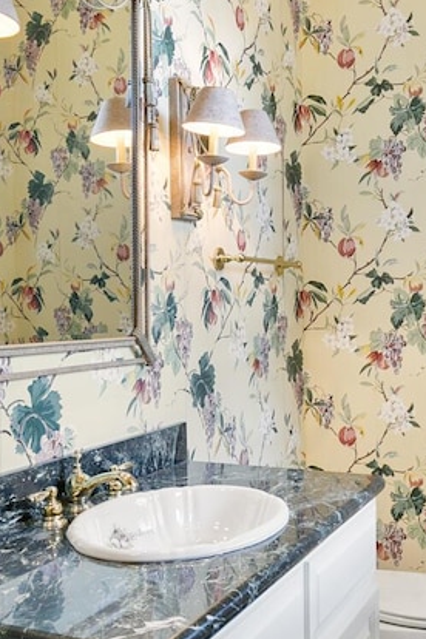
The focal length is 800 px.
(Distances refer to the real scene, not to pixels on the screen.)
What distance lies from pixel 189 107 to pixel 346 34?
1.00 metres

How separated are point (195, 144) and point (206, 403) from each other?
26.6 inches

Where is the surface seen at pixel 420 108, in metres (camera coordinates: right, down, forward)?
(0.69, -0.70, 2.59)

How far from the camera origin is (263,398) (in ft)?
8.25

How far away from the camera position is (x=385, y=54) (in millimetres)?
2646

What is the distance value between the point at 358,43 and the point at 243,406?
131 centimetres

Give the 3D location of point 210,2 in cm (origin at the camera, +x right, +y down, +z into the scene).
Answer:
(0, -86, 217)

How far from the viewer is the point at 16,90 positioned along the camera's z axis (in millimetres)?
1493

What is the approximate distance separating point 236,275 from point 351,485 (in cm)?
84

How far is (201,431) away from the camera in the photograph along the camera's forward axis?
212 cm

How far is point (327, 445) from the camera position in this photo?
2.80 metres

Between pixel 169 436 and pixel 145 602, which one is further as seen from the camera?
pixel 169 436

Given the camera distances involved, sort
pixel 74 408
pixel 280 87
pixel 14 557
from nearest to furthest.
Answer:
pixel 14 557 < pixel 74 408 < pixel 280 87

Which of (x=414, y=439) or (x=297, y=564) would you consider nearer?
(x=297, y=564)

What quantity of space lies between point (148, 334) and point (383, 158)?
1214 millimetres

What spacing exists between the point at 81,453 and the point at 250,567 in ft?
1.83

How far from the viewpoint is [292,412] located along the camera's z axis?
9.02ft

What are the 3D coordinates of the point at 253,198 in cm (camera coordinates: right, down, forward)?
(13, -37, 243)

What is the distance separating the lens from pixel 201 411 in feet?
6.97

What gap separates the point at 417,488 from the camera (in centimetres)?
265

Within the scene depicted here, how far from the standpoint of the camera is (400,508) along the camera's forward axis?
268 centimetres

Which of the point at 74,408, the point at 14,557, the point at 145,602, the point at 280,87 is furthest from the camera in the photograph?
the point at 280,87

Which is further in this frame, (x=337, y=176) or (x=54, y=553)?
(x=337, y=176)
